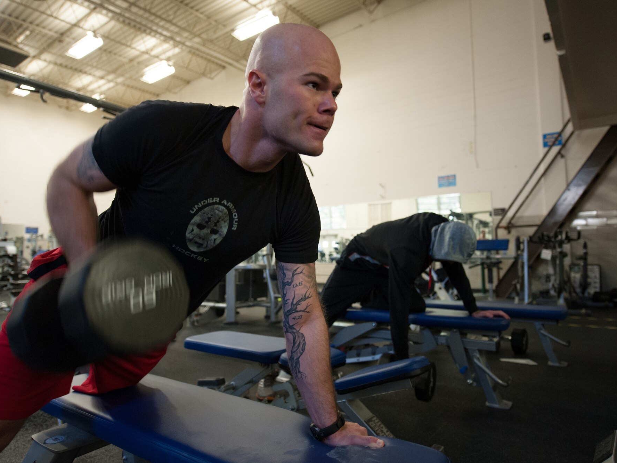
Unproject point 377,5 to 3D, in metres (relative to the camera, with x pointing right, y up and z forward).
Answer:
(1.39, 4.55, 7.92)

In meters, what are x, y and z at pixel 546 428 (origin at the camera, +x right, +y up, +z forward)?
(1.10, -0.91, 1.83)

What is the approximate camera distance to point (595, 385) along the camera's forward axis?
2431 mm

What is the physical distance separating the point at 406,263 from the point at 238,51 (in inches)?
343

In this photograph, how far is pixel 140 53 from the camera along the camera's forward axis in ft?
31.0

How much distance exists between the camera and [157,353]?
3.72 ft

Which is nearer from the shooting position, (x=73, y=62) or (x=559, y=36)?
(x=559, y=36)

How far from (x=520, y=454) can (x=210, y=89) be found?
35.6 feet

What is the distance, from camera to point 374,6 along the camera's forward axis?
7935 millimetres

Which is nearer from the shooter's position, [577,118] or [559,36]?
[559,36]

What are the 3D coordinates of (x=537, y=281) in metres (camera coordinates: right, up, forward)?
(3.69, -0.80, 6.33)

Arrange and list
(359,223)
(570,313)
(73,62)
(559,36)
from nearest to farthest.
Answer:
1. (559,36)
2. (570,313)
3. (359,223)
4. (73,62)

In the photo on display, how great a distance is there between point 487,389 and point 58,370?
209 centimetres

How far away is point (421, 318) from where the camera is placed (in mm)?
2411

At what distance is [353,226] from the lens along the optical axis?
8.11m

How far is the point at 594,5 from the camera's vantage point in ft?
10.1

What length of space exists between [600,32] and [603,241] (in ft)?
12.4

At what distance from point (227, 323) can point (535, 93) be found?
19.2 feet

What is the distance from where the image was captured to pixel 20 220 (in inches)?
404

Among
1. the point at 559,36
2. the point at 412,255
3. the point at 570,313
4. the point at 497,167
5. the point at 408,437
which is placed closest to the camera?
the point at 408,437

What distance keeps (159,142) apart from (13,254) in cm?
634

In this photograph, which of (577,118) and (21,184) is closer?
(577,118)

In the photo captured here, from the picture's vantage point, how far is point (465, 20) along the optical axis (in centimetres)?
695
